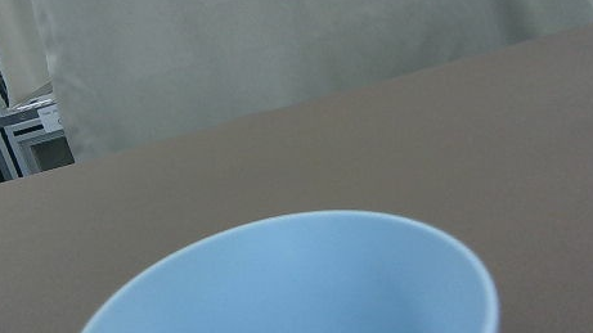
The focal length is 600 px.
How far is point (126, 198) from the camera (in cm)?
44.4
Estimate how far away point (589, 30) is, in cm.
52.1
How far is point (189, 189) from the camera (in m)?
0.426
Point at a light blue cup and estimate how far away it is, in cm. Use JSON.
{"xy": [342, 307], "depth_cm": 17.5}
